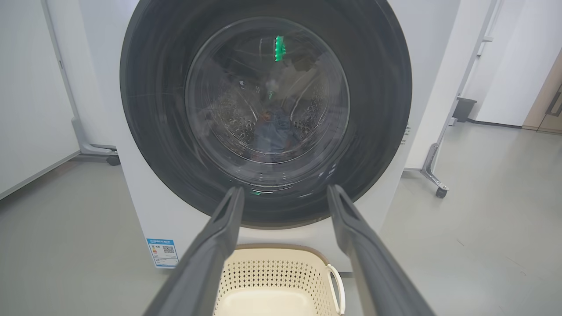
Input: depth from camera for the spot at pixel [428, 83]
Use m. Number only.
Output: 0.329
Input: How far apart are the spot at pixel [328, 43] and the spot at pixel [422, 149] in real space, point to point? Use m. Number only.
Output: 0.951
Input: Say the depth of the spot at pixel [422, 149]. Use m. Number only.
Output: 1.043
